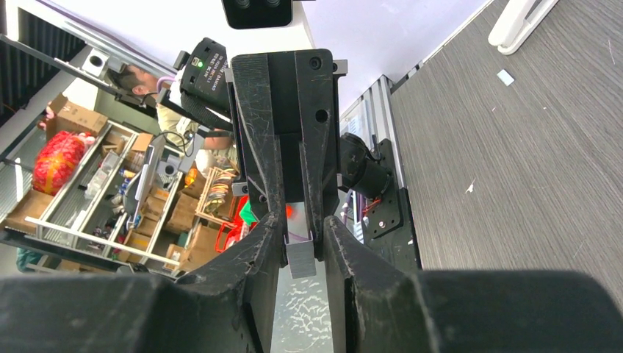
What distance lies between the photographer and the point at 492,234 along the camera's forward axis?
0.373m

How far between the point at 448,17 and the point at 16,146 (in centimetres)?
484.3

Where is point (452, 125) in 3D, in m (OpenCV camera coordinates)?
(0.229, -0.087, 0.502)

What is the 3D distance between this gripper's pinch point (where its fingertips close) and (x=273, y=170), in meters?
0.033

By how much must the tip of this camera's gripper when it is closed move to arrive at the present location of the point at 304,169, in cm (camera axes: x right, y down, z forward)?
(0.1, -2.4, 2.0)

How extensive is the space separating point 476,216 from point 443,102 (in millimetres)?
226

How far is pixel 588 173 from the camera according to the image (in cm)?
31.6

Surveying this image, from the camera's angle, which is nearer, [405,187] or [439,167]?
[439,167]

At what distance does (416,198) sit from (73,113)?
451.6 cm

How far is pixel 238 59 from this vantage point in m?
0.181

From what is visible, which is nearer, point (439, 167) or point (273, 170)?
point (273, 170)

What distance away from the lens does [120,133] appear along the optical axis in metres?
3.971

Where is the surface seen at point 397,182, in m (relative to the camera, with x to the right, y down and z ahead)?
(0.155, 0.003, 0.552)

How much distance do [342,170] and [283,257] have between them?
36.1 centimetres

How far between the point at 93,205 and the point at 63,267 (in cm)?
67.6

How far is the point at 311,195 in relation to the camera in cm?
16.2

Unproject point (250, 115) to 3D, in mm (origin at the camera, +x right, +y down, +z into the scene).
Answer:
(-32, -37, 180)

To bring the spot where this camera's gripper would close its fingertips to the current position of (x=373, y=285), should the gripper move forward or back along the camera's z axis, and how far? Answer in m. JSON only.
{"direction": "back", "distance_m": 0.083}

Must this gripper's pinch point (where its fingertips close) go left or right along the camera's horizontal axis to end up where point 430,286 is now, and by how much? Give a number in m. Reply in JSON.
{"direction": "right", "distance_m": 0.016}

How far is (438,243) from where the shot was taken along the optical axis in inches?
17.07

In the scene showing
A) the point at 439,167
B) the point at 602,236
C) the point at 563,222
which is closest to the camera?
the point at 602,236

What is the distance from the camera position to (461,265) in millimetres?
391

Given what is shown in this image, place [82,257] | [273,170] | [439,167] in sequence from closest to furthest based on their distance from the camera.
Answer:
[273,170]
[439,167]
[82,257]

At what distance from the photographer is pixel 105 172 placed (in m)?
3.669

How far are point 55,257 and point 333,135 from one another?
4053mm

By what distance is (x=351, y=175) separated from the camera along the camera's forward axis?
51.0 centimetres
